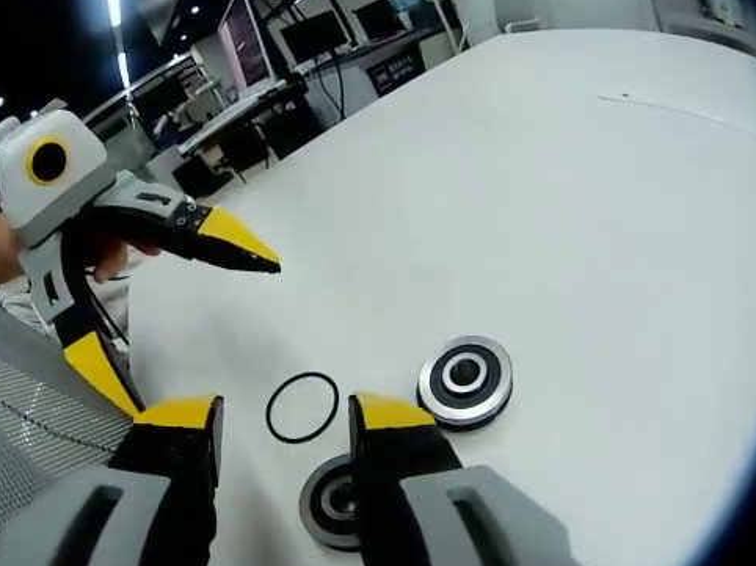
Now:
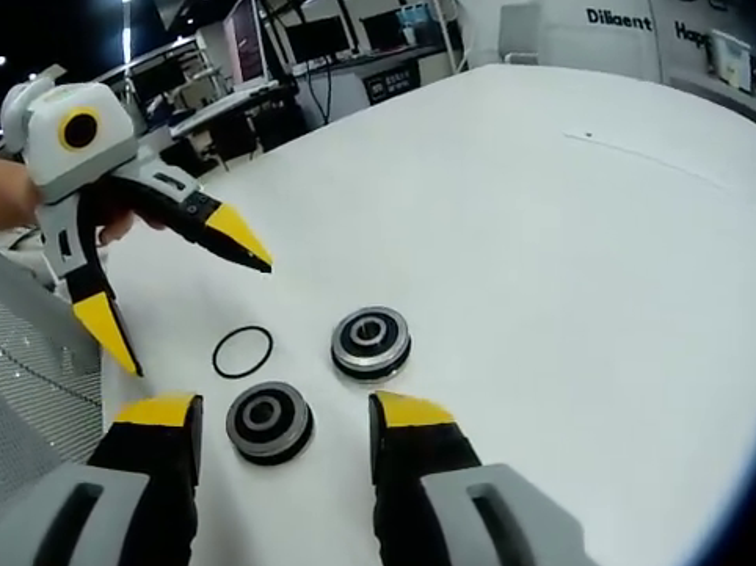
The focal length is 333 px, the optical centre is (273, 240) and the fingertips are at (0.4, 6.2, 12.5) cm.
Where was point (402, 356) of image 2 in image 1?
[505, 401]
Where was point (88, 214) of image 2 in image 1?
[74, 251]
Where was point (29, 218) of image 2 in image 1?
[18, 267]
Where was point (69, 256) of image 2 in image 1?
[57, 299]
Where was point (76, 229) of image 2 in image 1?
[61, 269]
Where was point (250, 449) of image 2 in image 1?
[331, 539]
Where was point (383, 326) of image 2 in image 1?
[482, 365]
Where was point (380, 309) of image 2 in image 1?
[470, 340]
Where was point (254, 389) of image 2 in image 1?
[330, 465]
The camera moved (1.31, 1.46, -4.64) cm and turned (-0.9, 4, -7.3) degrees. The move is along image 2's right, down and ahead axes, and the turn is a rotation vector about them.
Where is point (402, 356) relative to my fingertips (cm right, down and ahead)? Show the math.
Match in image 1: (505, 401)
Lens distortion: too large to triangulate
Depth by eye ≈ 15.3 cm
Right of the camera ≈ 6.6 cm
Down from the camera ≈ 5.9 cm
From the fingertips = (right, down, depth) − fingertips = (6.6, 5.9, 15.3) − (0.4, 6.2, 12.5) = (6.2, -0.3, 2.8) cm
Between the fingers? no
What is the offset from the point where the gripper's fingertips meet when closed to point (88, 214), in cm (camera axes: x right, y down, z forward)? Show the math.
Match in image 1: (74, 251)
Lens distortion: too large to triangulate
Depth by eye ≈ 20.9 cm
Right of the camera ≈ -13.1 cm
Down from the camera ≈ -1.9 cm
From the fingertips = (right, down, depth) − fingertips = (-13.1, -1.9, 20.9) − (0.4, 6.2, 12.5) = (-13.5, -8.1, 8.4) cm
Between the fingers? no
